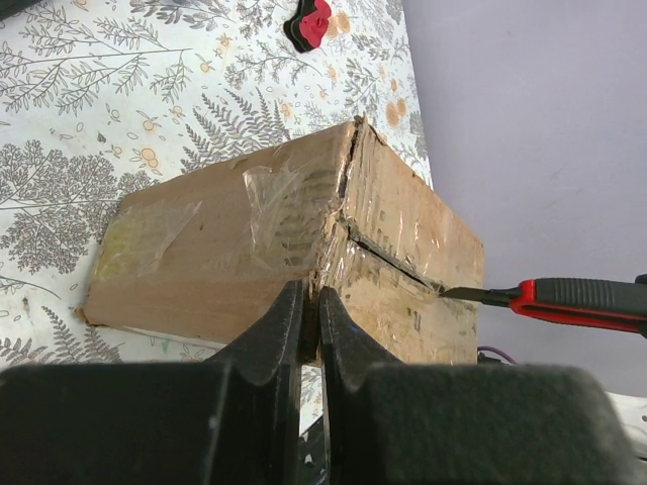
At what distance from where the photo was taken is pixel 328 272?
0.15 m

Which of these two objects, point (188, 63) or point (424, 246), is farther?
point (188, 63)

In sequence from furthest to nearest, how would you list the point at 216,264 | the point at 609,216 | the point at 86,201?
the point at 609,216 → the point at 86,201 → the point at 216,264

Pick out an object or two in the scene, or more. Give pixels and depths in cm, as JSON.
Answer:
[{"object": "knife", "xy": [566, 300], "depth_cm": 19.3}, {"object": "dark slit", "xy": [389, 258], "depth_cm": 18.2}]

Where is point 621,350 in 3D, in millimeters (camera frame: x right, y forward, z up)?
(533, 683, -181)

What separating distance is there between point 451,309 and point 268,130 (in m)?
0.28

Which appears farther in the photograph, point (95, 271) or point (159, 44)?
point (159, 44)

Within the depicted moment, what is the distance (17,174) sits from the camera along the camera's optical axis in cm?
25.5

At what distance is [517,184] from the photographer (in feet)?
2.30

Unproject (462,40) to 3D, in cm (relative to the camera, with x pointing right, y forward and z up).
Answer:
(25.8, 69.1, 36.1)

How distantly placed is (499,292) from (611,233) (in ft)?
1.88

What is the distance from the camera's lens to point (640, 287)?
7.37 inches

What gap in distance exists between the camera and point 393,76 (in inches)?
25.63

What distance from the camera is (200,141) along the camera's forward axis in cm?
36.2

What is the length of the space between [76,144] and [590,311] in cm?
33.6

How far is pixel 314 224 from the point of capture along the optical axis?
0.500 feet

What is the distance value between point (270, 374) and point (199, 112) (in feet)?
1.12

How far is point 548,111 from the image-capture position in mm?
642
